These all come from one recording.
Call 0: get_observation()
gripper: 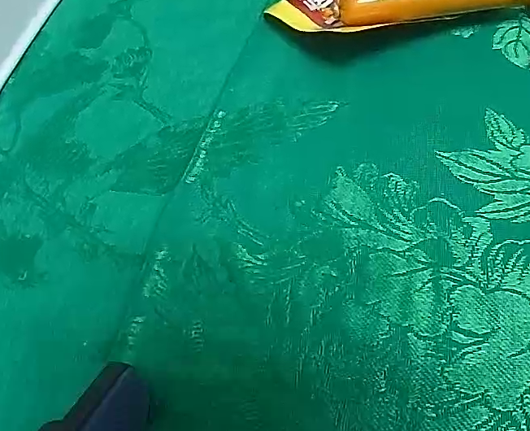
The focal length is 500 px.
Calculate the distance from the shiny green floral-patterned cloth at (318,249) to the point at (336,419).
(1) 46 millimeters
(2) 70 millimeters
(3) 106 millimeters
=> (1) 46 millimeters
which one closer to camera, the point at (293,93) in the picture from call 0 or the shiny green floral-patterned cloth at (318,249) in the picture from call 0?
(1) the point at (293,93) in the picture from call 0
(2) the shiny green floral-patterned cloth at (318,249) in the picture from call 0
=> (2) the shiny green floral-patterned cloth at (318,249) in the picture from call 0
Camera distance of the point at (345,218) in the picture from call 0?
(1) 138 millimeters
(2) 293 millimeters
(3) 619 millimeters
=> (1) 138 millimeters
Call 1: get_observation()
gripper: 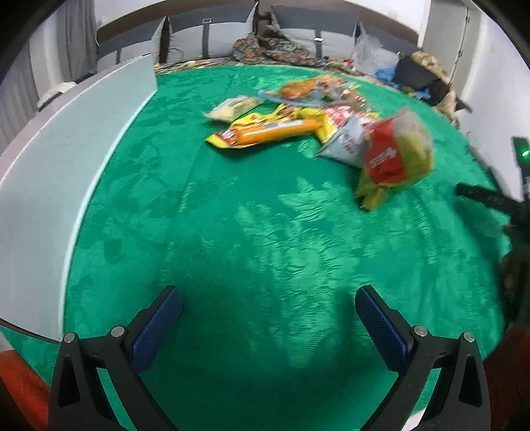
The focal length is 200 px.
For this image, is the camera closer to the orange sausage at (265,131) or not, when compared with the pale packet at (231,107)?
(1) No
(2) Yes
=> (2) Yes
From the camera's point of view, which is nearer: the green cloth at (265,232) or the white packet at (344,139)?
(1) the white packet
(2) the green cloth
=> (2) the green cloth
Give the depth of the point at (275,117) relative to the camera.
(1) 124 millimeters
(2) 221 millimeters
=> (2) 221 millimeters
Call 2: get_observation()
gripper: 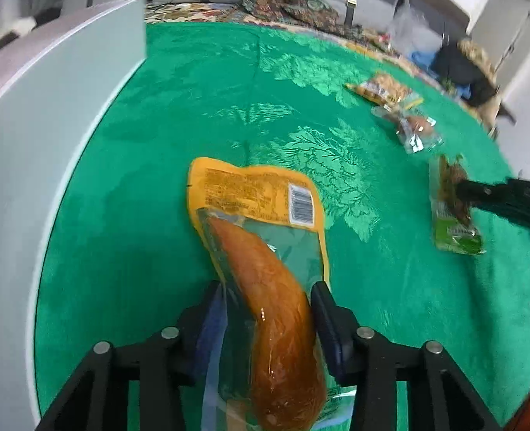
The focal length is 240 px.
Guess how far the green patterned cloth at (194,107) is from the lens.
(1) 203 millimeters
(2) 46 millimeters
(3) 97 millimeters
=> (1) 203 millimeters
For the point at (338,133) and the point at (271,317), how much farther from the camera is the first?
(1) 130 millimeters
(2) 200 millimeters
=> (1) 130 millimeters
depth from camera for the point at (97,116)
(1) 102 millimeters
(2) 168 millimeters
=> (2) 168 millimeters
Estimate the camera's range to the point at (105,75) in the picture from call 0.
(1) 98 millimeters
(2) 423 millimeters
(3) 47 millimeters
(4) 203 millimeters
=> (4) 203 millimeters
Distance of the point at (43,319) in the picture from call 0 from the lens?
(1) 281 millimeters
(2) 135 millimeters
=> (2) 135 millimeters
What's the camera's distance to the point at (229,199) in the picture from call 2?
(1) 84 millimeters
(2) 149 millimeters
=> (2) 149 millimeters
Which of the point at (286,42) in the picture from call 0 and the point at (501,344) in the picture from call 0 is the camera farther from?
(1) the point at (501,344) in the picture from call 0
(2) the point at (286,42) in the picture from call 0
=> (2) the point at (286,42) in the picture from call 0
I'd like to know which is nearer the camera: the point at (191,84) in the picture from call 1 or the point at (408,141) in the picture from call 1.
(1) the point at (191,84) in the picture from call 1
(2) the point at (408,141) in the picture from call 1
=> (2) the point at (408,141) in the picture from call 1
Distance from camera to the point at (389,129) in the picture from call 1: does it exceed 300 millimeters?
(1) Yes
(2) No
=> (2) No
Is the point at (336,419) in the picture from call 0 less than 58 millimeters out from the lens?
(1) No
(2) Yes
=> (1) No
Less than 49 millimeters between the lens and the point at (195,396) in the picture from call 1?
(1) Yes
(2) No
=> (2) No
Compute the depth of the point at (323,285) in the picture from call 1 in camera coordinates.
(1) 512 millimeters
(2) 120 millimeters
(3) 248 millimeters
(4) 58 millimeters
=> (2) 120 millimeters
